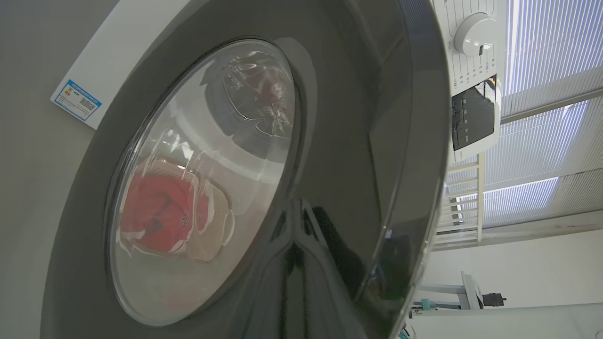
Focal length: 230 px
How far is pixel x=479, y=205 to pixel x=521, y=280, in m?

0.688m.

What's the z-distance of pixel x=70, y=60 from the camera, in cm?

39.6cm.

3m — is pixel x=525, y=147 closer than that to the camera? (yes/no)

Yes.

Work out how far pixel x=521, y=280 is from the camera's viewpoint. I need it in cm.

162.4cm.

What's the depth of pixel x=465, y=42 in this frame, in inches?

11.3in.

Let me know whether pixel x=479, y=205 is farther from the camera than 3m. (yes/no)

No.

